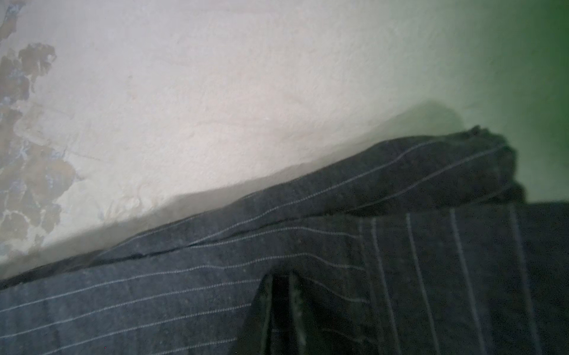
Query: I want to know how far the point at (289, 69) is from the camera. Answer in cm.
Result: 10.6 cm
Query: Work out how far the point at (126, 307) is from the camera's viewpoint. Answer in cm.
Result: 11.0 cm
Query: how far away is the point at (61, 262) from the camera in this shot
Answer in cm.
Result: 12.8 cm
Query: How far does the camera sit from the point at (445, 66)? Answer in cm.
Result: 9.1 cm
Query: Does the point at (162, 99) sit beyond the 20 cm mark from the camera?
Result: no
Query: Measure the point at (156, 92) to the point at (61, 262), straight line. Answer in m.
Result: 0.119 m
